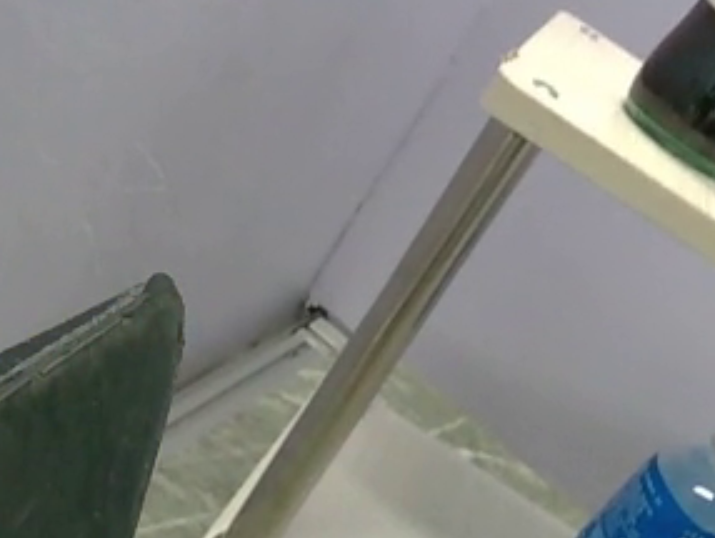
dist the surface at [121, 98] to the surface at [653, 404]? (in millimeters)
492 mm
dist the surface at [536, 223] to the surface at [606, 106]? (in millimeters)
365 mm
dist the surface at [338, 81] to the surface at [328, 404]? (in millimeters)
231 mm
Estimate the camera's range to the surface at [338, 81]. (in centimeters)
60.1 cm
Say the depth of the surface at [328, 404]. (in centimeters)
44.9 cm
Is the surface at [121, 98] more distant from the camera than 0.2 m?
yes
